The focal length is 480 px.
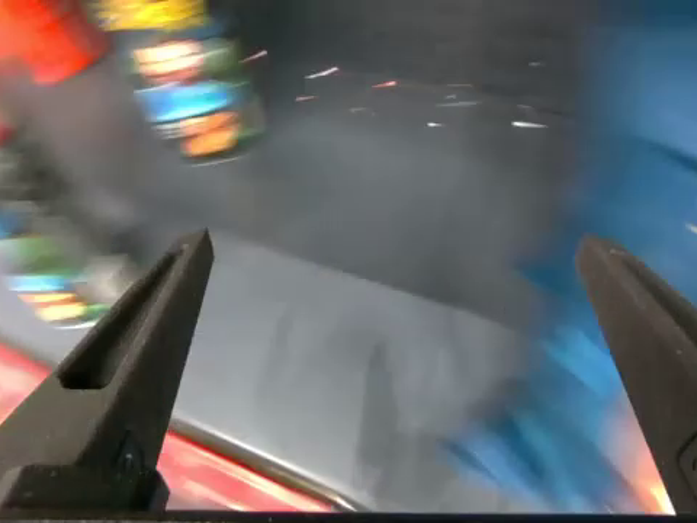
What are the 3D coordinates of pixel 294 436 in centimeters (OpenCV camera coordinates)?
(-3.1, 10.1, 27.9)

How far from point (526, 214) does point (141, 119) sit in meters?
0.36

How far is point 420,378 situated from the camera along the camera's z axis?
29.3 centimetres

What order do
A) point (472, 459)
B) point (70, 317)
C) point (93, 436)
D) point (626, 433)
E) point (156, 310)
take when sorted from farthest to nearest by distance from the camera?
point (70, 317), point (472, 459), point (626, 433), point (156, 310), point (93, 436)

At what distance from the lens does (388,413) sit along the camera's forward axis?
282 mm

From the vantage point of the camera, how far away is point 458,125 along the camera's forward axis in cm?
38.9

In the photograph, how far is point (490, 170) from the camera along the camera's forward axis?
38.6cm

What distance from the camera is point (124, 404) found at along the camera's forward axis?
0.08m

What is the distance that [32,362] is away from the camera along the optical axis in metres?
0.32

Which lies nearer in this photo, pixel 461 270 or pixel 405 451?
pixel 405 451

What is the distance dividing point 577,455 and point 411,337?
0.409 ft

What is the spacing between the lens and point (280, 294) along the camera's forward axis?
33.6 centimetres

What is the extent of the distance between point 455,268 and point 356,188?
0.352ft

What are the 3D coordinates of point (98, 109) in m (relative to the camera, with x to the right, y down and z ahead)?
(-0.241, -0.147, 0.471)

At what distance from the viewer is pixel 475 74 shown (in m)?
0.35

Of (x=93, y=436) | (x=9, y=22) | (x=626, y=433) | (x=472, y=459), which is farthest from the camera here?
(x=9, y=22)

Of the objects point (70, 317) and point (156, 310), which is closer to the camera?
point (156, 310)

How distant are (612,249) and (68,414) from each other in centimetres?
11.2

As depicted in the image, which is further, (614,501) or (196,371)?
(196,371)

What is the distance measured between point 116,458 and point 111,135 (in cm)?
43.9

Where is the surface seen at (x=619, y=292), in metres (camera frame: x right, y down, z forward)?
(0.058, 0.007, 0.100)

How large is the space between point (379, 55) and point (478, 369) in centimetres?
24.5

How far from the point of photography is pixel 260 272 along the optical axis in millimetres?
348
